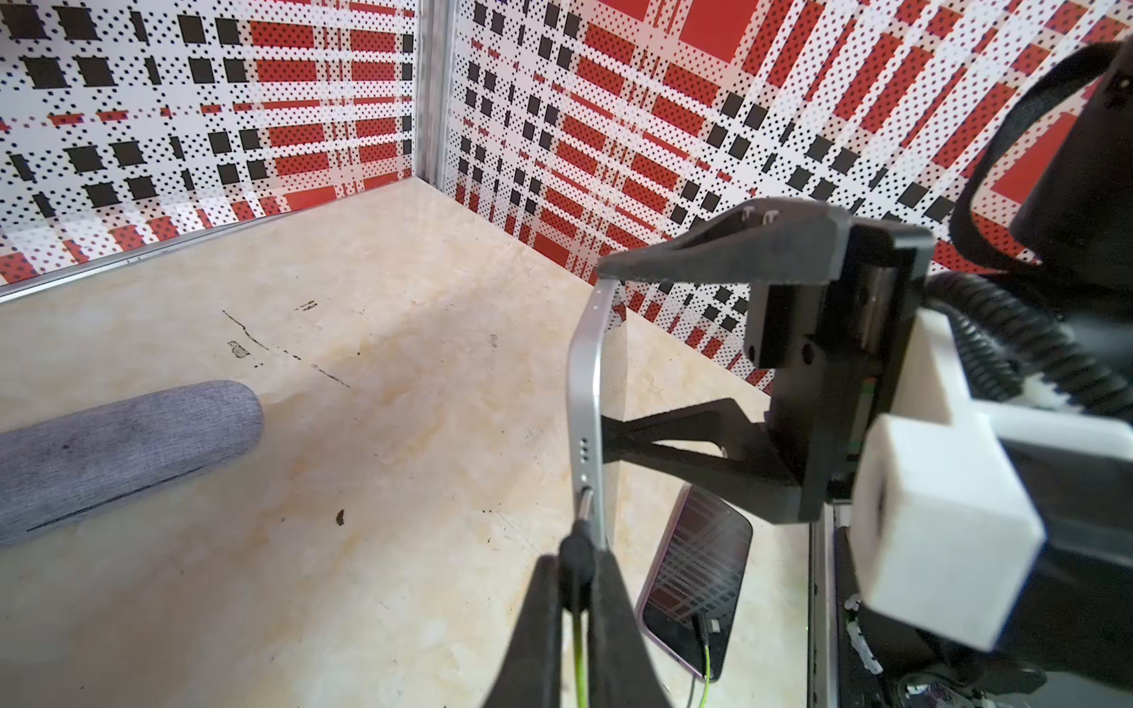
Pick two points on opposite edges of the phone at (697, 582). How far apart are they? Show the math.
Real size ~ 8.4 cm
Opposite edges: (650, 571), (739, 592)
Size in the image = sqrt((739 - 650)**2 + (592 - 571)**2) = 91 px
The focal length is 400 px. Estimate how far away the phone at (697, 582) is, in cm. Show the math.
Depth = focal length * real size / size in the image = 400 * 8.4 / 91 = 36.9 cm
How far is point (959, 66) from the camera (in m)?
0.380
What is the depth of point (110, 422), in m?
0.258
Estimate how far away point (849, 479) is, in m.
0.156
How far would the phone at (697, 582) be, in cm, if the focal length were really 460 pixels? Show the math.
Depth = focal length * real size / size in the image = 460 * 8.4 / 91 = 42.5 cm
